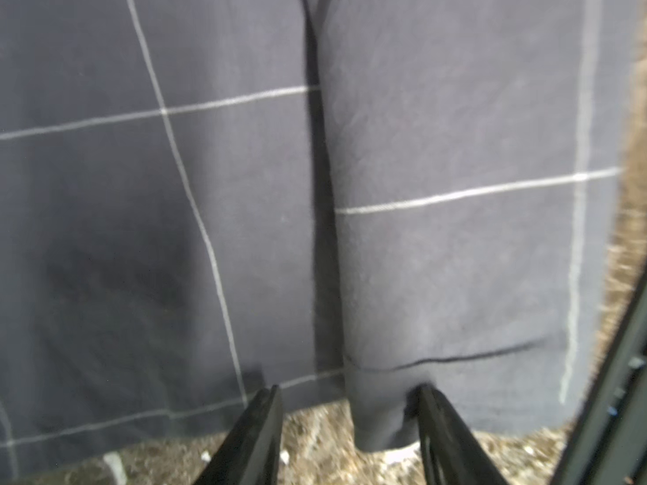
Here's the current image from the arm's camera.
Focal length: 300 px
Along the camera's viewing axis, the point at 537,78 is 0.070 m out.
Looking through the camera, the point at 378,56 is about 0.072 m away.
A string stretched from the point at 280,265 to the point at 147,305 would measure 0.047 m.
With the point at 392,117 set to zero depth, the point at 280,265 sits at 0.030 m.
The camera's distance to the point at 628,387 comes out to 0.128 m.
